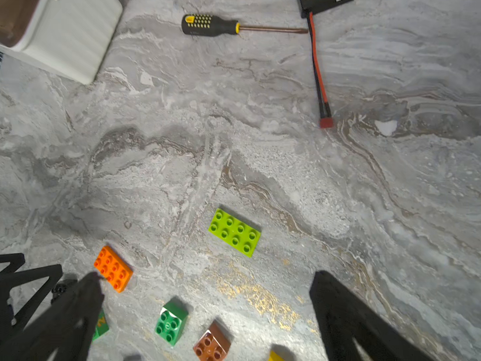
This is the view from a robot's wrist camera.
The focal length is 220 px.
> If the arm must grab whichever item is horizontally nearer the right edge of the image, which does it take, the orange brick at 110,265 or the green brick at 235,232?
the green brick
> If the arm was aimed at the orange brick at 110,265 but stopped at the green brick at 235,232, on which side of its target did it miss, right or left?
right
